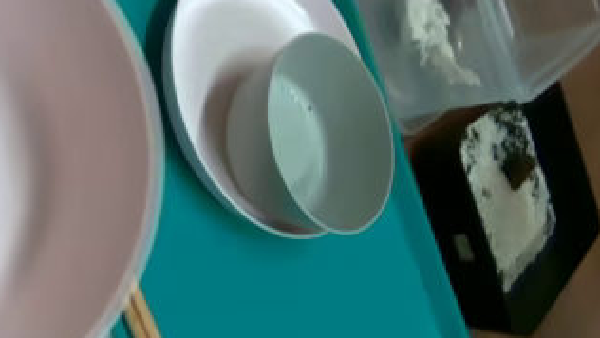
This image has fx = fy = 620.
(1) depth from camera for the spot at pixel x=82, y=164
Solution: 14.3 centimeters.
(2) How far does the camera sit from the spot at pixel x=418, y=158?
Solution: 54.3 centimeters.
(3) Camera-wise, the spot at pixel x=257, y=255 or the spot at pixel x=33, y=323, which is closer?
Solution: The spot at pixel x=33, y=323.
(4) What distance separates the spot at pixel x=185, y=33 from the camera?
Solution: 33.9 centimeters.
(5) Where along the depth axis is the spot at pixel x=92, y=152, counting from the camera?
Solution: 14.3 centimeters.
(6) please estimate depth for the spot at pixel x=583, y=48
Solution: 60.2 centimeters.
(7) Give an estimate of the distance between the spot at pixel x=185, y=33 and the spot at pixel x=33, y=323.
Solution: 23.7 centimeters.
